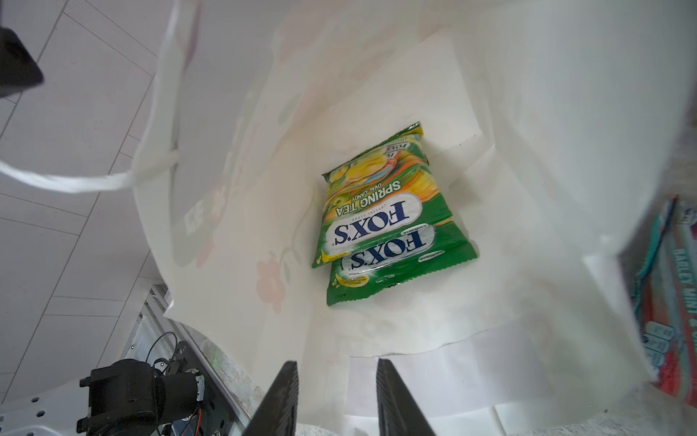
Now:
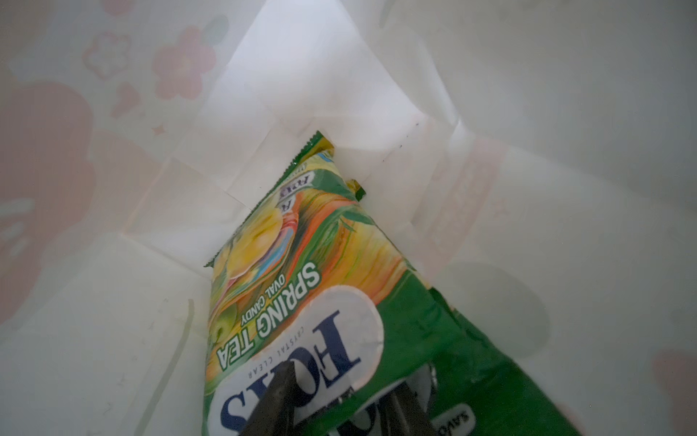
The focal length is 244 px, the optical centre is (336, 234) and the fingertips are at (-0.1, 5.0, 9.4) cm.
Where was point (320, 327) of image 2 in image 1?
[394, 205]
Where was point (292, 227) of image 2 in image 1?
[391, 165]
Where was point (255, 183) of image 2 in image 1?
[369, 136]
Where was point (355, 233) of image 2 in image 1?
[423, 175]
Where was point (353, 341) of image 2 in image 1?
[408, 211]
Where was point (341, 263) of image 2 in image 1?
[412, 185]
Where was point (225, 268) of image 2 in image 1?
[344, 176]
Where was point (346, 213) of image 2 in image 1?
[421, 166]
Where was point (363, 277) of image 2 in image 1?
[421, 192]
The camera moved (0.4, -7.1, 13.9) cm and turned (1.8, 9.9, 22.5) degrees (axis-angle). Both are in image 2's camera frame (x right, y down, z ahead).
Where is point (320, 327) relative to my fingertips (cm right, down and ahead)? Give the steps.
In image 1: (394, 205)
Lens distortion: small, but non-square pixels can throw off triangulation
Depth by eye ≈ 9.5 cm
Right of the camera ≈ -0.6 cm
Down from the camera ≈ 3.4 cm
Offset = (right, down, depth) - fingertips = (-0.6, 3.4, 9.5) - (-0.1, 5.0, 9.4) = (-0.5, -1.6, 0.1) cm
Is that point where the fingertips would close? maybe
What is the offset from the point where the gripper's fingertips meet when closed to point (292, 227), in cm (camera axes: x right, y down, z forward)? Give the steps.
In image 1: (391, 165)
Lens distortion: small, but non-square pixels can throw off triangulation
Depth by eye ≈ 13.6 cm
Right of the camera = (x - centre x) × depth / focal length = (292 - 336) × 13.6 / 244 = -2.5 cm
Down from the camera = (y - centre y) × depth / focal length = (227 - 234) × 13.6 / 244 = -0.4 cm
Offset = (right, down, depth) - fingertips = (-2.5, -0.4, 13.6) - (-0.1, 5.0, 9.4) = (-2.4, -5.4, 4.2) cm
Is that point where the fingertips would close? no
